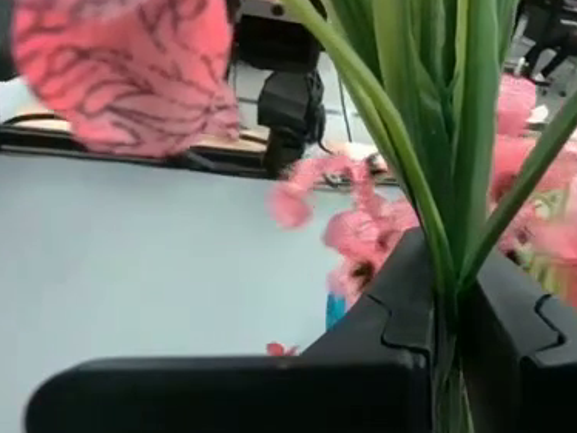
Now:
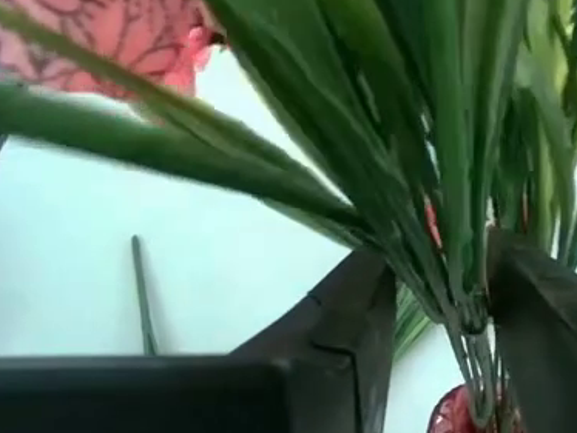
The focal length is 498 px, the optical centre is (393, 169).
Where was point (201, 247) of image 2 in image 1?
out of view
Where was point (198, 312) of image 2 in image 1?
out of view
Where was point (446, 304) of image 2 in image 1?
moved
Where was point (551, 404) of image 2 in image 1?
on the gripper
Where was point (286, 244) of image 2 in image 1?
out of view
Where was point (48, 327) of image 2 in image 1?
out of view
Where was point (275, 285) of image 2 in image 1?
out of view
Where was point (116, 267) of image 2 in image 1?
out of view
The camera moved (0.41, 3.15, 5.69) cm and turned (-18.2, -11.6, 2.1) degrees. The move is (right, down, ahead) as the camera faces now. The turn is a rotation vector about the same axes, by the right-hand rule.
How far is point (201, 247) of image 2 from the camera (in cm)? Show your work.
Same point in image 1: out of view, so can't triangulate
Estimated depth ≈ 37.2 cm
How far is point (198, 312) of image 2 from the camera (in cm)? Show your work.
Same point in image 1: out of view, so can't triangulate
Estimated depth ≈ 33.6 cm
